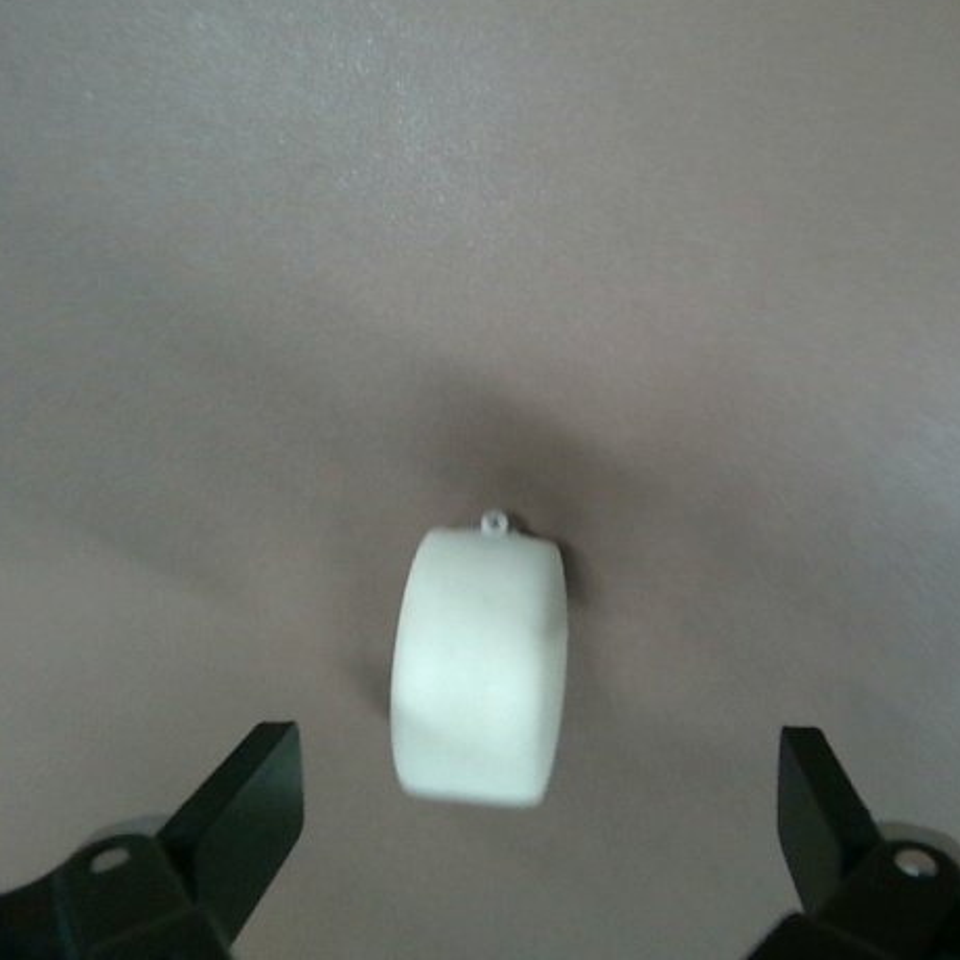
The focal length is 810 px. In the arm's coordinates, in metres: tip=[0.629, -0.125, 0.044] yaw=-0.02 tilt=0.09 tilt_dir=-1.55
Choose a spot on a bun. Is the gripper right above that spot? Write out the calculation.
Bun: pixel (480, 668)
Going straight down, the gripper lands at: (541, 749)
Offset right in the image ≈ -0.011 m
Offset up in the image ≈ 0.019 m
Image right, in the arm's axes = (cos(yaw), sin(yaw)) = (cos(-0.02), sin(-0.02)) = (1.000, -0.020)
Image up, in the arm's axes = (-sin(yaw), cos(yaw)) = (0.020, 1.000)
Move = offset right × image right + offset up × image up = -0.011 × (1.000, -0.020) + 0.019 × (0.020, 1.000) = (-0.011, 0.019) m
Target = tip + move = (0.629, -0.125) + (-0.011, 0.019) = (0.618, -0.106) m
Distance to move = √((-0.011)² + 0.019²) = 0.022 m
Lined up (within 0.02 m)? 0.022 ≥ 0.02, so no
